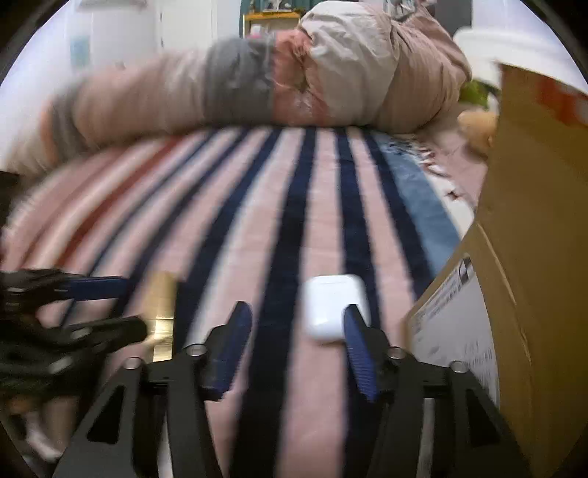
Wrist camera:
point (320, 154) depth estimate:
35 cm.
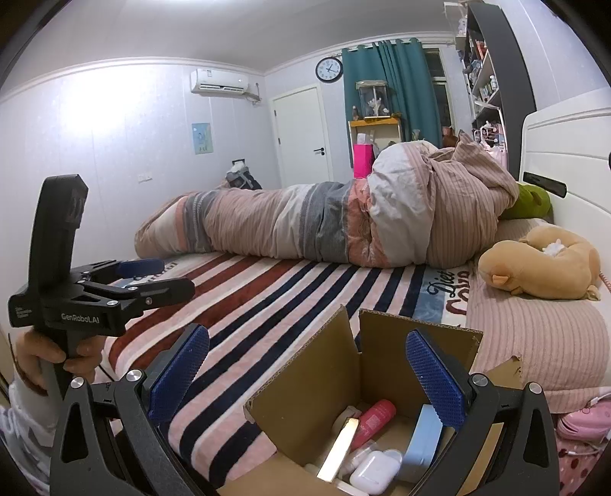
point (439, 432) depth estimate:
15 cm.
